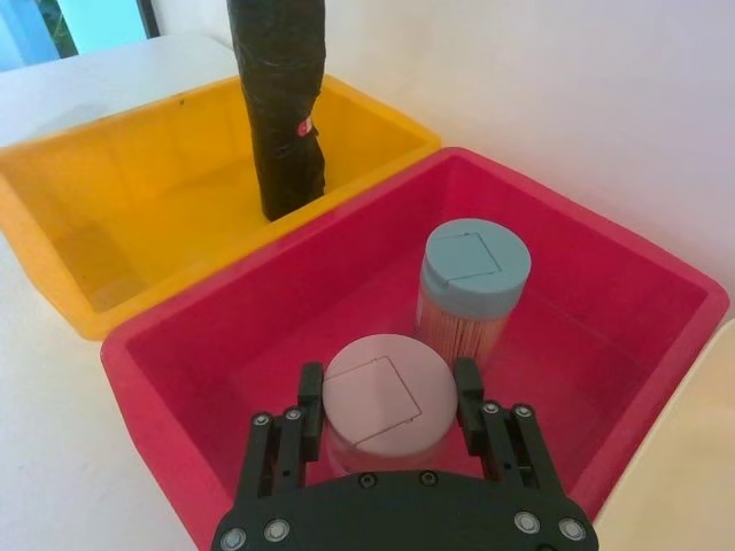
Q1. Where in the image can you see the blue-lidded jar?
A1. [473, 282]

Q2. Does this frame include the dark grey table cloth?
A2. no

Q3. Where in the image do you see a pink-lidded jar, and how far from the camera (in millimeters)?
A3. [376, 402], 160 millimeters

